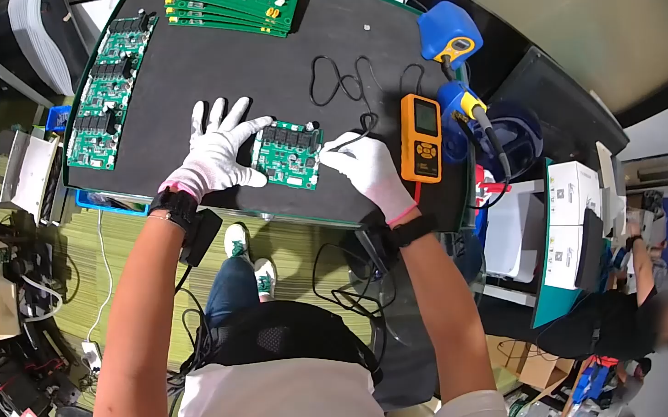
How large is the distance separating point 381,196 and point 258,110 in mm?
214

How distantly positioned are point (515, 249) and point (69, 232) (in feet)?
6.684

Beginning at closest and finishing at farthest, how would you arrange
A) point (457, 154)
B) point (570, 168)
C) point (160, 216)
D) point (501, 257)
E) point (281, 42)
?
point (160, 216), point (281, 42), point (457, 154), point (570, 168), point (501, 257)

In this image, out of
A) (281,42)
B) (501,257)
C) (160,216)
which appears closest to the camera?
(160,216)

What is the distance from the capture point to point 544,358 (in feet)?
3.126

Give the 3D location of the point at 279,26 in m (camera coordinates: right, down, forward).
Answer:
(-0.079, -0.283, 0.364)

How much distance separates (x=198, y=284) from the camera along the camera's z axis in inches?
43.52

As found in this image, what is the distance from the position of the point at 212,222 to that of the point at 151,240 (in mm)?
101

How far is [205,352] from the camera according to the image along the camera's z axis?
1.143ft

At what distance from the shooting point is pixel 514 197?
106.5cm

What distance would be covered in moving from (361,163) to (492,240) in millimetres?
1016

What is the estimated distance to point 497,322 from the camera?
117.9 cm

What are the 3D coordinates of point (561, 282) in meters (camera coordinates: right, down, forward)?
(0.737, 0.237, 0.661)

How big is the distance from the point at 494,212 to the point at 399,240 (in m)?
1.011

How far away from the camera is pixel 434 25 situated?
43.6 cm

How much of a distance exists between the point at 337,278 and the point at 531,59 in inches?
47.43

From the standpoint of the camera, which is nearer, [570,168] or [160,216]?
[160,216]

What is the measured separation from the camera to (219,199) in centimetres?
35.4

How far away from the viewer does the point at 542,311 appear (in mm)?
735

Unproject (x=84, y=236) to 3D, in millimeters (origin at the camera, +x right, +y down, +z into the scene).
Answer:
(-1164, 140, 930)

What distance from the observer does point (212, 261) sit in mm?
1222

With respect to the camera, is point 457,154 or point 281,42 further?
point 457,154
